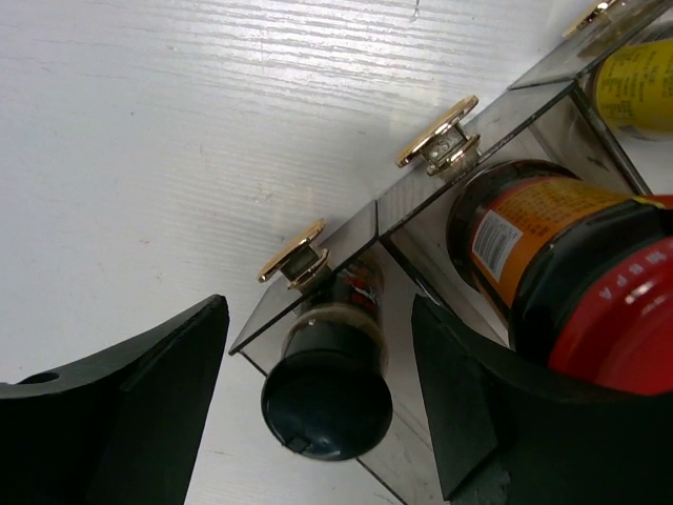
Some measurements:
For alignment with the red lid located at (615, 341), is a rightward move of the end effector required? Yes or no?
Yes
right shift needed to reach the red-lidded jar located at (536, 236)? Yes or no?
Yes
